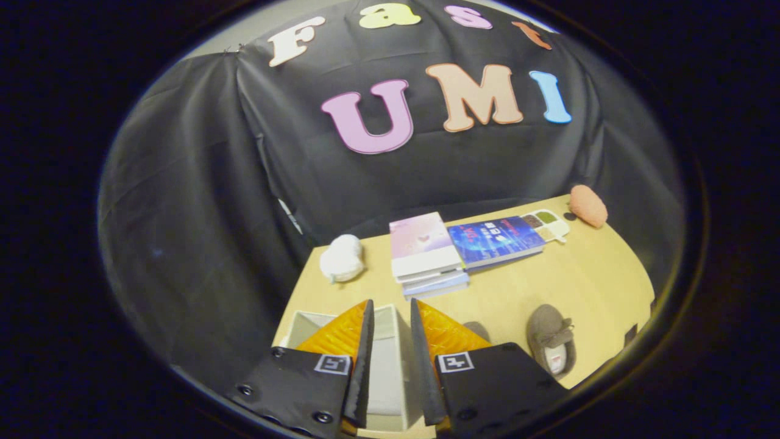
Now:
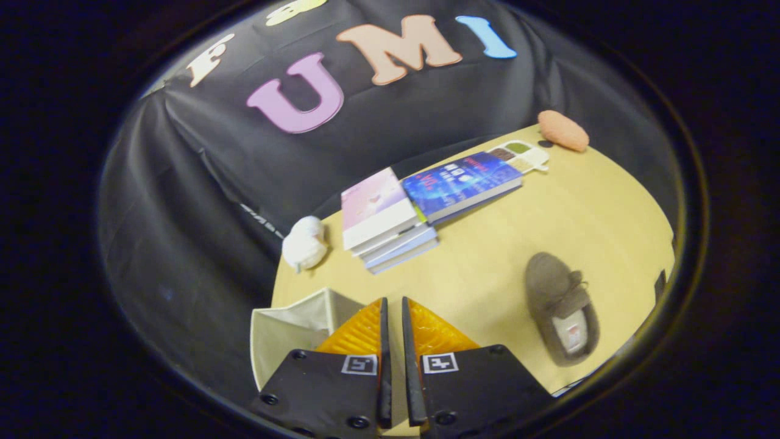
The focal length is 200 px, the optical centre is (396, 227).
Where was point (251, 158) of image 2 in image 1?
[307, 161]
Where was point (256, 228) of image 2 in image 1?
[287, 227]
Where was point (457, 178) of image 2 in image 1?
[494, 236]
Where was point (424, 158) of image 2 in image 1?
[465, 207]
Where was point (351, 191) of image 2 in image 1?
[400, 224]
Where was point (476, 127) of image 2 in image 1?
[515, 187]
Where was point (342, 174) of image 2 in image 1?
[385, 201]
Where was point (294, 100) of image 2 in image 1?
[366, 119]
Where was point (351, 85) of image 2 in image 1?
[423, 122]
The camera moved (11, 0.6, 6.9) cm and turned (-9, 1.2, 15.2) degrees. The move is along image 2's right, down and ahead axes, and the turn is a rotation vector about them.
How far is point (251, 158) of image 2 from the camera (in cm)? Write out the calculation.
Match in image 1: (307, 161)
Lens distortion: too large to triangulate
Estimated depth ≈ 58.4 cm
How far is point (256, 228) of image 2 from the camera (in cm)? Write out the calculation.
Match in image 1: (287, 227)
Lens distortion: too large to triangulate
Estimated depth ≈ 71.2 cm
